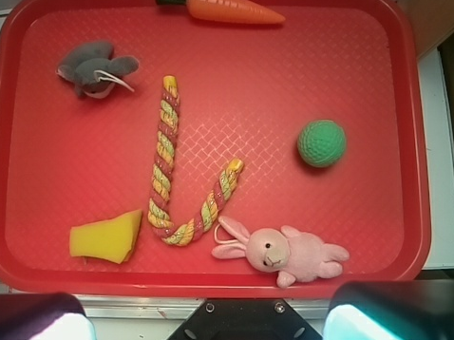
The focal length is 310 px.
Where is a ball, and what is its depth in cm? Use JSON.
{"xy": [322, 143], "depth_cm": 26.5}
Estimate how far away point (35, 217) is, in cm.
29.4
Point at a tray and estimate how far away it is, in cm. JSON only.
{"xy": [310, 71], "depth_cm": 30.3}
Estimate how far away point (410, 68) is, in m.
0.285
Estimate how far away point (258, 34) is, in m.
0.307
